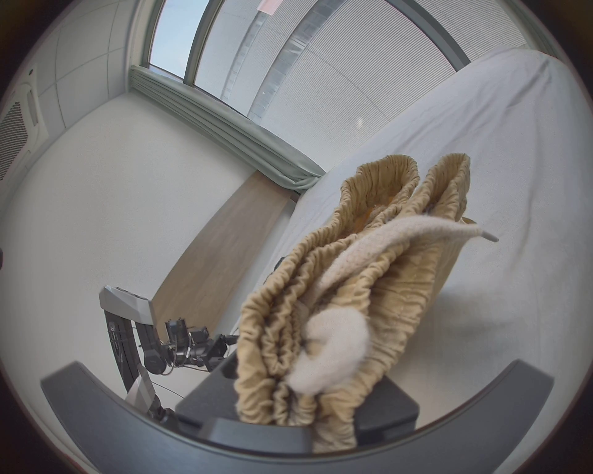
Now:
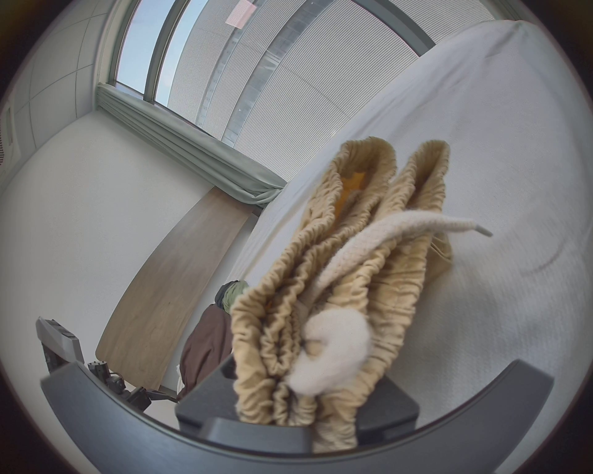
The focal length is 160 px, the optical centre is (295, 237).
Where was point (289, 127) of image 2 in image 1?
[332, 121]
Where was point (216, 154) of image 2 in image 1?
[262, 140]
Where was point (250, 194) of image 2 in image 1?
[290, 180]
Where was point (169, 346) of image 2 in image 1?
[217, 312]
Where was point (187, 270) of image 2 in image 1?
[235, 245]
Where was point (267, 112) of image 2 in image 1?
[312, 105]
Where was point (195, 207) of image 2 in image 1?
[241, 188]
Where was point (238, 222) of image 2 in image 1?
[278, 205]
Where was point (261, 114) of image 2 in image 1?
[306, 106]
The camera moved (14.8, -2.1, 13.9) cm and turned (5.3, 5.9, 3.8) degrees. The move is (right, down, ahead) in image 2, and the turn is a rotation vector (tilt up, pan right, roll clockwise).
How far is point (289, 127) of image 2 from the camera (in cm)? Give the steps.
Match in image 1: (332, 121)
Lens distortion: too large to triangulate
Depth ≈ 95.4 cm
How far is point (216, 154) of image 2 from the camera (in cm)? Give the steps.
Match in image 1: (262, 140)
Lens distortion: too large to triangulate
Depth ≈ 101.9 cm
